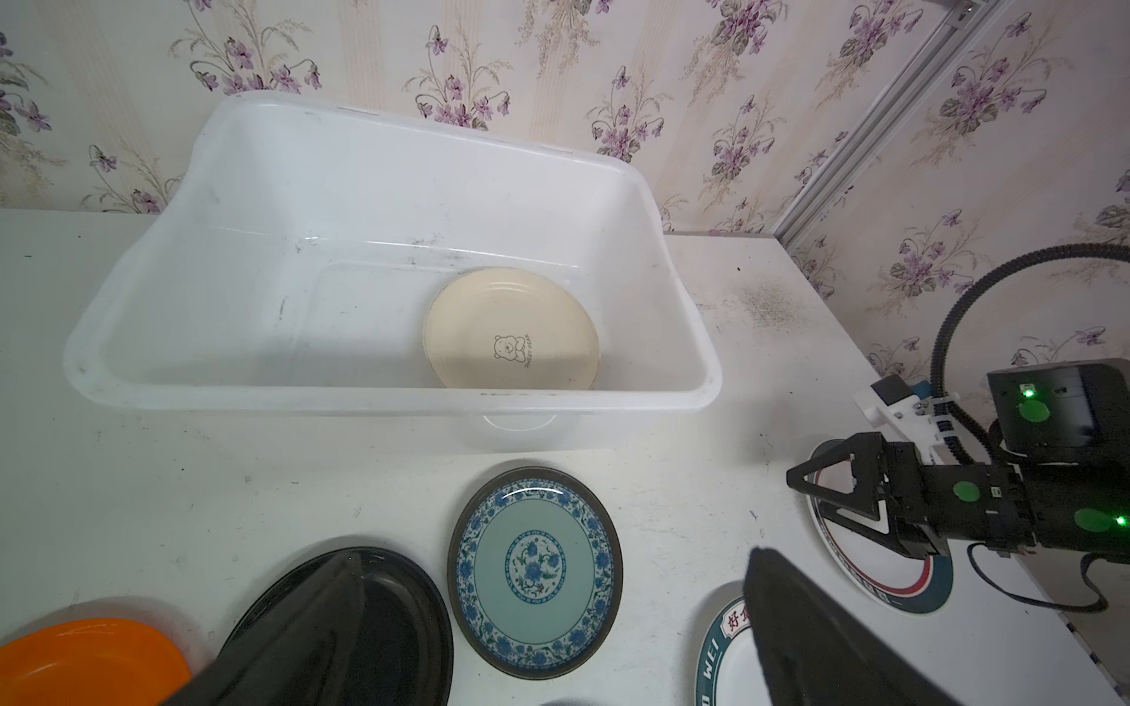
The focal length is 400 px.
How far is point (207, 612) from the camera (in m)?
0.276
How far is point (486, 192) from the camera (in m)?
0.466
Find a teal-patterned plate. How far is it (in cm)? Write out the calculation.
Location: (535, 567)
Opposite edges: (448, 573), (622, 573)
Size in the image = 622 − 448 = 174 px
Physical size ≈ 14.9 cm
Depth = focal length × physical size ÷ size in the image = 400 × 14.9 ÷ 174 = 34.3 cm
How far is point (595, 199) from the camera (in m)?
0.489
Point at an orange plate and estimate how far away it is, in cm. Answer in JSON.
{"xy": [92, 663], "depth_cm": 24.0}
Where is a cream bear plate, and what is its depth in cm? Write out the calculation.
Location: (508, 329)
Opposite edges: (424, 327), (595, 329)
Size in the image = √((595 − 424)² + (329 − 327)²) = 171 px
Physical size ≈ 19.5 cm
Depth = focal length × physical size ÷ size in the image = 400 × 19.5 ÷ 171 = 45.6 cm
